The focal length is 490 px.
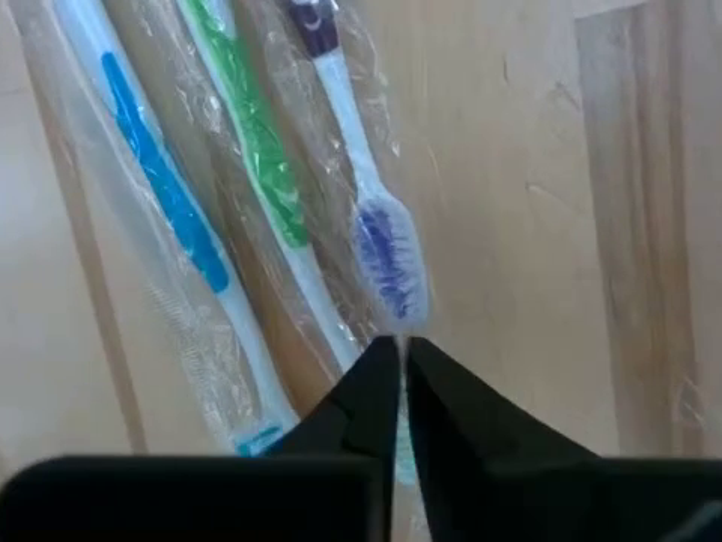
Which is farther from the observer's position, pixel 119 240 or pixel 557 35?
pixel 119 240

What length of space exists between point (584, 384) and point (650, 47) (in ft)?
0.255

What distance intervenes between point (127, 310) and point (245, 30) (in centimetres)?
7.9

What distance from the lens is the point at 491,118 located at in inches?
4.39

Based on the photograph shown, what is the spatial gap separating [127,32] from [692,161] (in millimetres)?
135

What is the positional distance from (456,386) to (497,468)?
24 mm

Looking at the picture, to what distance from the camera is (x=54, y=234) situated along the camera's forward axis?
5.15 inches

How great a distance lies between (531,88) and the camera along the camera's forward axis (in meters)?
0.109

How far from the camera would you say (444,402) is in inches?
2.92

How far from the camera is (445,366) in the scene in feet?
0.291

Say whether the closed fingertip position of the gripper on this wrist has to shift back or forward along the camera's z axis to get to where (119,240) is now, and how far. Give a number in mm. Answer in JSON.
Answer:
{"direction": "forward", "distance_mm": 19}

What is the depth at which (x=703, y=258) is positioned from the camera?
0.111 m

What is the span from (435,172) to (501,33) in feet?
0.108

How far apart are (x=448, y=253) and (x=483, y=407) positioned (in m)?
0.052

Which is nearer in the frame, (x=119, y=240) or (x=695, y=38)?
(x=695, y=38)

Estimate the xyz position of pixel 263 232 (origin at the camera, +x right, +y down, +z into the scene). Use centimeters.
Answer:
(-2.4, -1.0, 12.1)

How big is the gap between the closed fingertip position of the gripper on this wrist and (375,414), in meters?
0.040

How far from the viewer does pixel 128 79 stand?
11.4 cm

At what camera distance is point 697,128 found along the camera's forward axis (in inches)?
4.20

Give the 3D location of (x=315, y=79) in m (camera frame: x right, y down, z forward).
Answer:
(-0.011, -0.044, 0.113)

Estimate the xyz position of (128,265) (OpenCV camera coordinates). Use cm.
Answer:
(-6.2, -0.1, 13.0)

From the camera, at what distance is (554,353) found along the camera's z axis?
12.0 cm

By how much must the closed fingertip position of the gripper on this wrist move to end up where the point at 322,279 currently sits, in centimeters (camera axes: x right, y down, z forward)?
(-1.9, -1.7, 1.2)

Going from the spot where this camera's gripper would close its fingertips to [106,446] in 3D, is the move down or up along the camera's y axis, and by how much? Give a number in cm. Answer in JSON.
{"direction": "down", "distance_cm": 3.3}

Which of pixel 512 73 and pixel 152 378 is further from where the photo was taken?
pixel 152 378
